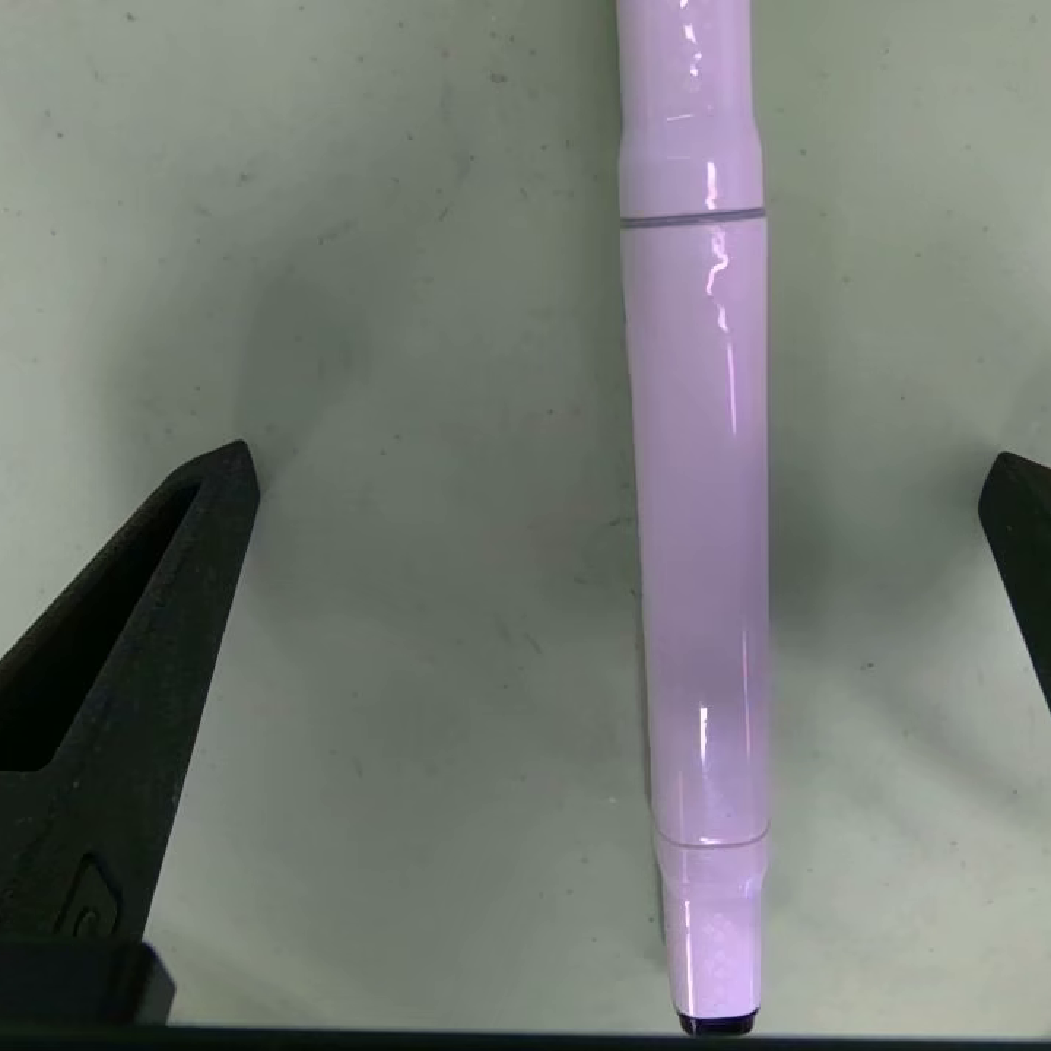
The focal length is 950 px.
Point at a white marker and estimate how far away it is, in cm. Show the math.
Position in the image: (697, 584)
Edges: (636, 517), (767, 515)
Span in the image = sqrt((767 - 636)^2 + (517 - 515)^2) = 131 px
Actual span ≈ 1.5 cm
Distance from the camera = focal length * actual span / span in the image = 950 * 1.5 / 131 = 10.9 cm
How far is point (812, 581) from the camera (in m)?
0.123
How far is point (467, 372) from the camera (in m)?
0.113
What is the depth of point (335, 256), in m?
0.108
